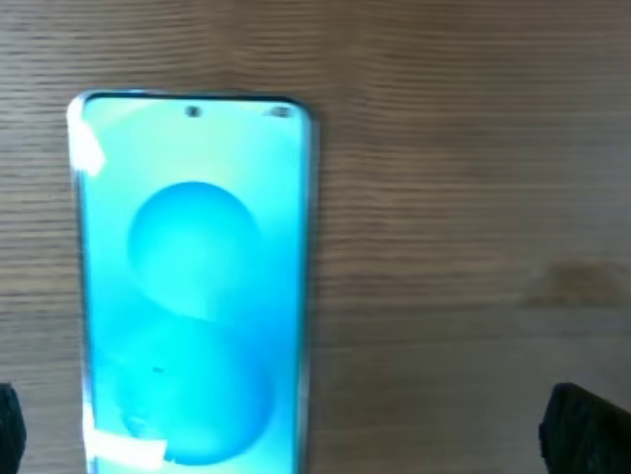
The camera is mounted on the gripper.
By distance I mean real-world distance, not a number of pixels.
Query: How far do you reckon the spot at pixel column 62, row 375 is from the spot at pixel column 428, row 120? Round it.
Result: 15 cm.
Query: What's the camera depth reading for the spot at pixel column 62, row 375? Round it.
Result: 18 cm.
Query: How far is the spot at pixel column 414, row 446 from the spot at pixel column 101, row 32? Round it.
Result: 17 cm.
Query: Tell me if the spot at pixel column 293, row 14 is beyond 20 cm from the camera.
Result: No.
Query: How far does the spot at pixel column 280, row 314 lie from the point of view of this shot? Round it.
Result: 17 cm.
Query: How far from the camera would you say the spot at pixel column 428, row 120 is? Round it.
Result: 17 cm.
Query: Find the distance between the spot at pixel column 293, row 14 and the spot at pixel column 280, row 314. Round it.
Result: 9 cm.
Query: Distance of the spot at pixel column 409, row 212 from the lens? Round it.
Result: 18 cm.
